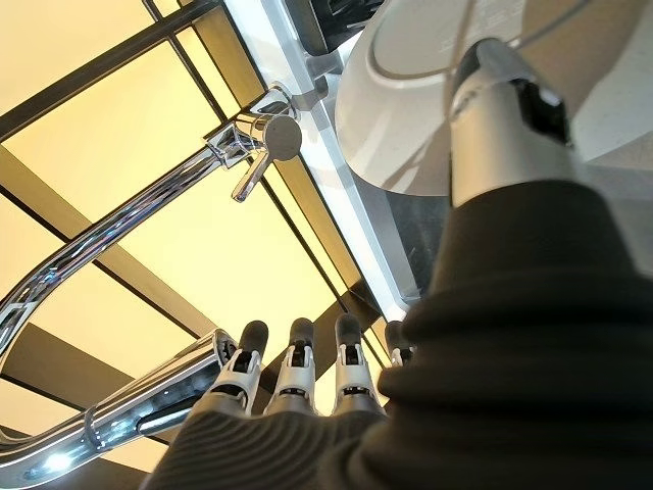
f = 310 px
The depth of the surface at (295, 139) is 29 centimetres.
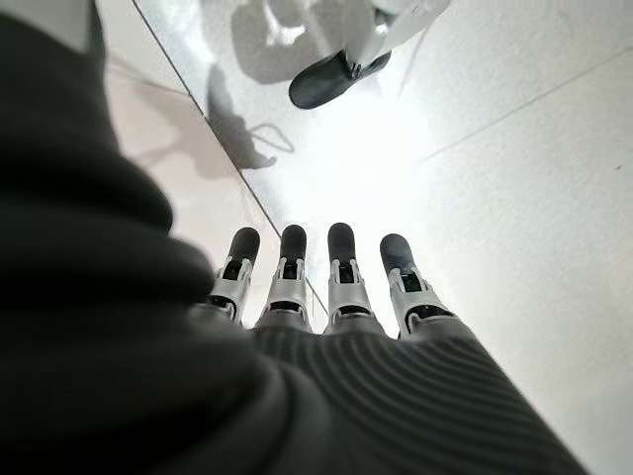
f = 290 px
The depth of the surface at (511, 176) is 55 centimetres.
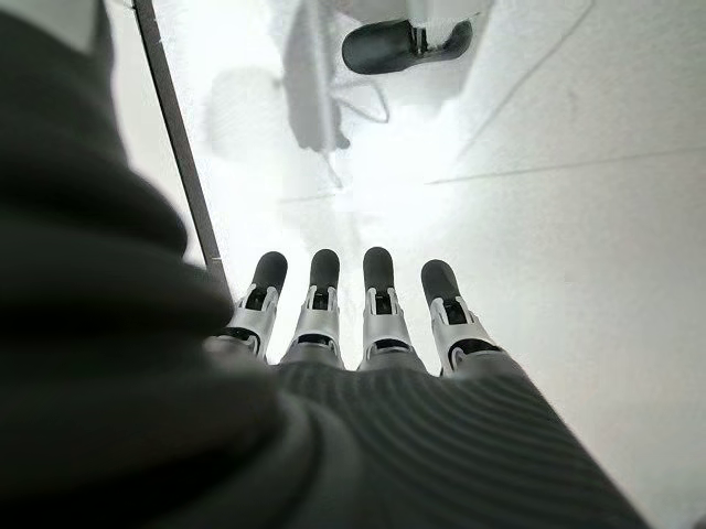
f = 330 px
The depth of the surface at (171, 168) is 52 centimetres.
